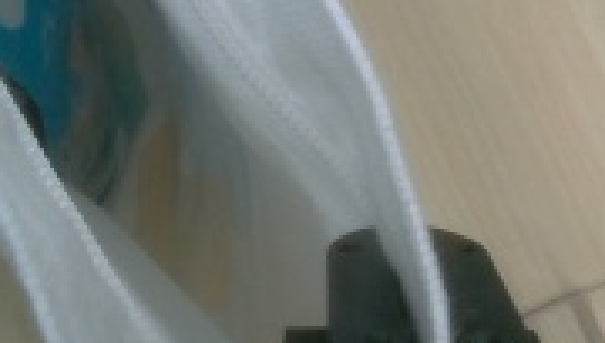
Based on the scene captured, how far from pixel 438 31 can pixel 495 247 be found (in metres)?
0.148

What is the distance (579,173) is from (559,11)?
117 mm

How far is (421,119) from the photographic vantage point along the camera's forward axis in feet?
1.552

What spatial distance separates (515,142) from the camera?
479 mm

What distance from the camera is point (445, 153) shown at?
469mm

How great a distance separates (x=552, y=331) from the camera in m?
0.446

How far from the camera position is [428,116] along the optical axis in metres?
0.474

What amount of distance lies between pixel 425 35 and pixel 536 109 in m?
0.089

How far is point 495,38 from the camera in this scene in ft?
1.635

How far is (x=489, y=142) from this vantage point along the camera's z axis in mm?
476

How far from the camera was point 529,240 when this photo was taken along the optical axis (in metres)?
0.462

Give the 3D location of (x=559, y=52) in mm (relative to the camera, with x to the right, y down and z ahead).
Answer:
(177, -81, 504)

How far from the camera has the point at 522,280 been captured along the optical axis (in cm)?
45.3

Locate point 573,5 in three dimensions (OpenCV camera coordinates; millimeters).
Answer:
(190, -116, 516)

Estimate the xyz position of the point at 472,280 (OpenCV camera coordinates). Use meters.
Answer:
(0.021, 0.014, 0.089)
